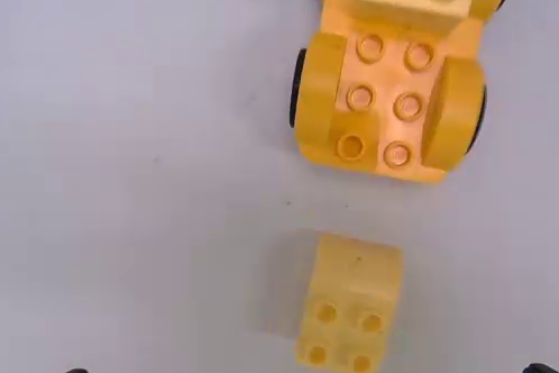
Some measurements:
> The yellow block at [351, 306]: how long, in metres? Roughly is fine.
around 0.05 metres
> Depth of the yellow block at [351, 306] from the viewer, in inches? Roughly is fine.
around 6 inches
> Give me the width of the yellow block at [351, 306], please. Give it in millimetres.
around 30 millimetres
